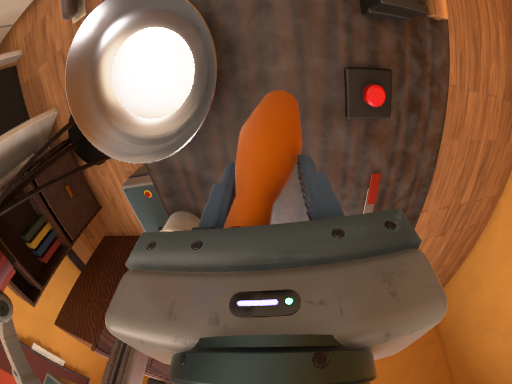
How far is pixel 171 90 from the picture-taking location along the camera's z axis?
343 mm

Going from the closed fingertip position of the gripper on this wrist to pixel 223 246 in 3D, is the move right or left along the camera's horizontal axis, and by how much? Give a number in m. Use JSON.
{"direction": "left", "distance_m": 0.022}

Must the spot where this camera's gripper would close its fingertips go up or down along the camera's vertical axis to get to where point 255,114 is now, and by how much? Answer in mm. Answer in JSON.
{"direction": "up", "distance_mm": 46}

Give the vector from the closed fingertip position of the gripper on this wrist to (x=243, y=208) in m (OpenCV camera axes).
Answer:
(-0.016, 0.024, -0.071)

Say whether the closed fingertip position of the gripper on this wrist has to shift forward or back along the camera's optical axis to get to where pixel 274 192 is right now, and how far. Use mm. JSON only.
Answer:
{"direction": "back", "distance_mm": 51}

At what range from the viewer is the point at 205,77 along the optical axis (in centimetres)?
31.4

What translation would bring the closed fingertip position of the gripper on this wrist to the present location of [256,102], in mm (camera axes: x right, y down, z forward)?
(-9, -143, 199)

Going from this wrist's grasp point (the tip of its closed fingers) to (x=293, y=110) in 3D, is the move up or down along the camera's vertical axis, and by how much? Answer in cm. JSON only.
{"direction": "up", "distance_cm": 6.2}

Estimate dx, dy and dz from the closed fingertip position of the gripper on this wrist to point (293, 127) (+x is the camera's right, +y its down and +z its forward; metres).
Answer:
(0.019, -0.033, -0.004)

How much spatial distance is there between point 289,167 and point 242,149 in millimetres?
32

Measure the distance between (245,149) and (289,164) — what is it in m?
0.029

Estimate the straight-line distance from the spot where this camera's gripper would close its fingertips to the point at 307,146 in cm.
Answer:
26.8

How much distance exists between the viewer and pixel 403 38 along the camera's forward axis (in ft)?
0.855

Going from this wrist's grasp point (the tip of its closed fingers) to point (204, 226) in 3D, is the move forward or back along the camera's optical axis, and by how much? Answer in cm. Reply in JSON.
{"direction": "back", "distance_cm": 6.5}

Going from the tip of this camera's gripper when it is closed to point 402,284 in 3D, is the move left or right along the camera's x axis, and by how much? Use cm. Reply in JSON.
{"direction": "right", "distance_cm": 3.1}

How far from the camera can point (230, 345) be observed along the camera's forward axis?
3.9cm

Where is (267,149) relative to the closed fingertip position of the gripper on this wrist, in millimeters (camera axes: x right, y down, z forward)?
(-4, -8, -38)

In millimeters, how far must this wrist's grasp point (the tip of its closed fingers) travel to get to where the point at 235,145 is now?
264

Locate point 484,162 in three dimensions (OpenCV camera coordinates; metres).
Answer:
(1.935, -0.250, 1.052)

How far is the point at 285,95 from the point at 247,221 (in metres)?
0.203
